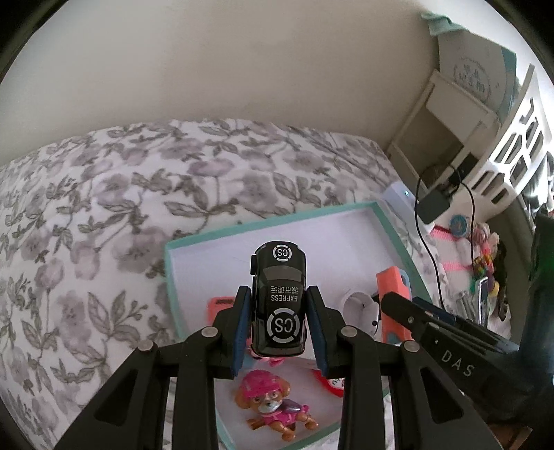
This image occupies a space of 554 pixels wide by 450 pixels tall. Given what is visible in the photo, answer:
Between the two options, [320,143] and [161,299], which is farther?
[320,143]

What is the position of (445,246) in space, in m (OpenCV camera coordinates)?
(0.377, 0.019, 0.361)

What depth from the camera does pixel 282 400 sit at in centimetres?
14.4

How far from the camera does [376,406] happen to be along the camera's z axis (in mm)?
41

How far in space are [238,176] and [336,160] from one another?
199 millimetres

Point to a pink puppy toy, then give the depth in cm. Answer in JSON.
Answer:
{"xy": [273, 405], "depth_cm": 13.3}

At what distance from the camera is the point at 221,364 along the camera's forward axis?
0.066 m

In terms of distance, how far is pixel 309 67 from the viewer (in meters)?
0.336

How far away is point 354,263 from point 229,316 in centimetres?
21.2

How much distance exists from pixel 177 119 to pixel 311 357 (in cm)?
48.8

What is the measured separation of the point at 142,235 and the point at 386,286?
0.264 meters

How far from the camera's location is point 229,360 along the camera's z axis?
68mm

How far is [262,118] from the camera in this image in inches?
16.88

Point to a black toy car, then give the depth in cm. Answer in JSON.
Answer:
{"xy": [279, 301], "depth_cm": 10.8}

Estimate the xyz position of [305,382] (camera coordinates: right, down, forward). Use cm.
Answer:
(2.9, 14.4, 17.6)

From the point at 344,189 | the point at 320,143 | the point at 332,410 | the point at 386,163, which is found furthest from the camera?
the point at 386,163

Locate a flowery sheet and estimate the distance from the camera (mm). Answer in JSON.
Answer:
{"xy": [103, 194], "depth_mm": 230}

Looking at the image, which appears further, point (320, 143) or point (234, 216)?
point (320, 143)

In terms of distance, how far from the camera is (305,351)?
15.6 centimetres

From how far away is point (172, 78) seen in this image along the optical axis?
298 millimetres
